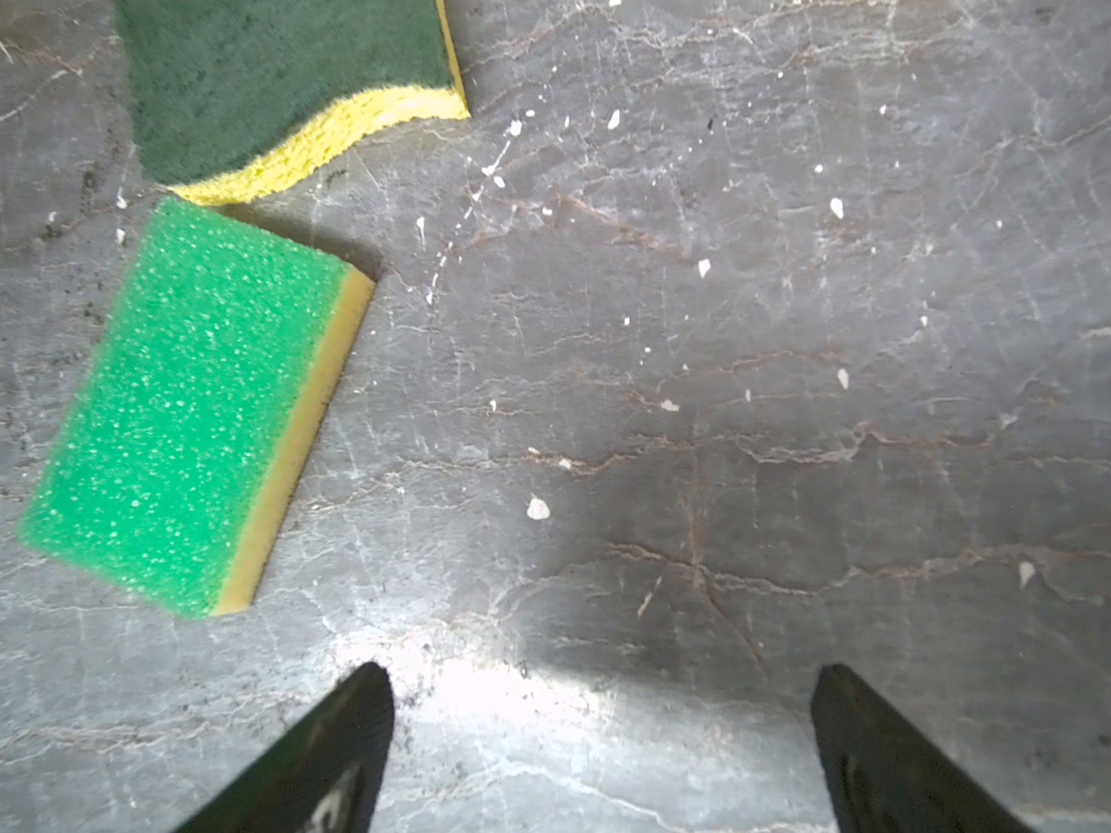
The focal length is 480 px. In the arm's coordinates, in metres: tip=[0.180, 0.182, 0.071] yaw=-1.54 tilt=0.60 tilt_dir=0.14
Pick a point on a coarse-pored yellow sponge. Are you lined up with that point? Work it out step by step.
Coarse-pored yellow sponge: pixel (270, 69)
Going straight down, the gripper lands at: (615, 599)
Error right in the picture ≈ -0.113 m
Error up in the picture ≈ 0.167 m
Picture right, in the arm's axes = (cos(yaw), sin(yaw)) = (cos(-1.54), sin(-1.54)) = (0.031, -1.000)
Picture up, in the arm's axes = (-sin(yaw), cos(yaw)) = (1.000, 0.031)
Move = error right × picture right + error up × picture up = -0.113 × (0.031, -1.000) + 0.167 × (1.000, 0.031) = (0.163, 0.118) m
New position = tip + move = (0.180, 0.182) + (0.163, 0.118) = (0.343, 0.300) m
Length of the move = √(0.163² + 0.118²) = 0.201 m
Lined up (within 0.02 m)? 0.201 ≥ 0.02, so no
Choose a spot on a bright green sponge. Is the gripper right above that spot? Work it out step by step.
Bright green sponge: pixel (189, 430)
Going straight down, the gripper lands at: (615, 599)
Error right in the picture ≈ -0.133 m
Error up in the picture ≈ 0.053 m
Picture right, in the arm's axes = (cos(yaw), sin(yaw)) = (cos(-1.54), sin(-1.54)) = (0.031, -1.000)
Picture up, in the arm's axes = (-sin(yaw), cos(yaw)) = (1.000, 0.031)
Move = error right × picture right + error up × picture up = -0.133 × (0.031, -1.000) + 0.053 × (1.000, 0.031) = (0.049, 0.135) m
New position = tip + move = (0.180, 0.182) + (0.049, 0.135) = (0.229, 0.317) m
Length of the move = √(0.049² + 0.135²) = 0.144 m
Lined up (within 0.02 m)? 0.144 ≥ 0.02, so no
